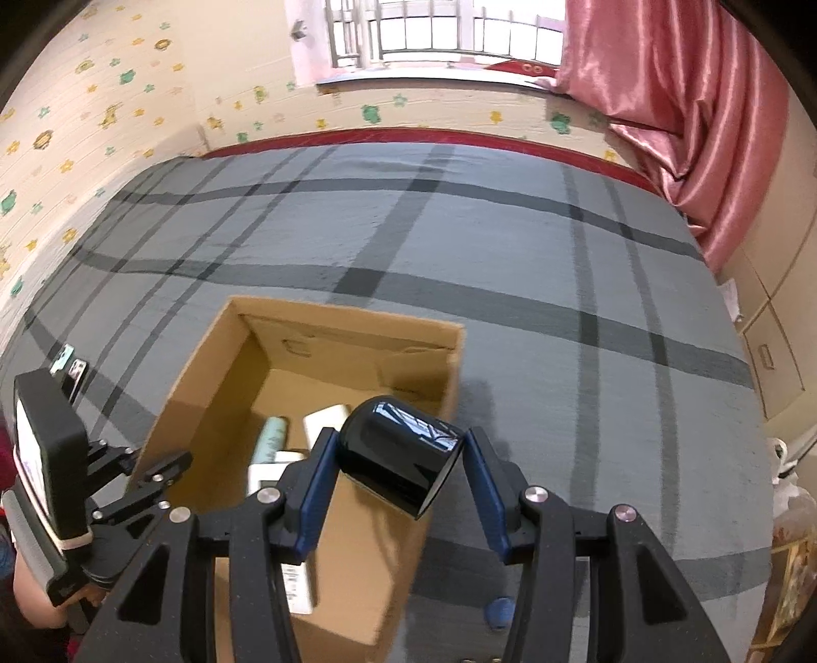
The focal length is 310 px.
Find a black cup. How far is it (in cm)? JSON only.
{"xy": [398, 450], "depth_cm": 10.0}
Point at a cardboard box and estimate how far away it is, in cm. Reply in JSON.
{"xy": [290, 360], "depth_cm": 31.9}
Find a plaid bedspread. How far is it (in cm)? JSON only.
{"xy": [605, 374], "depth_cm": 30.9}
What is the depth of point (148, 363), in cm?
36.1
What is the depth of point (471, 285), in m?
0.40
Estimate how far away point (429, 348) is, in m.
0.24
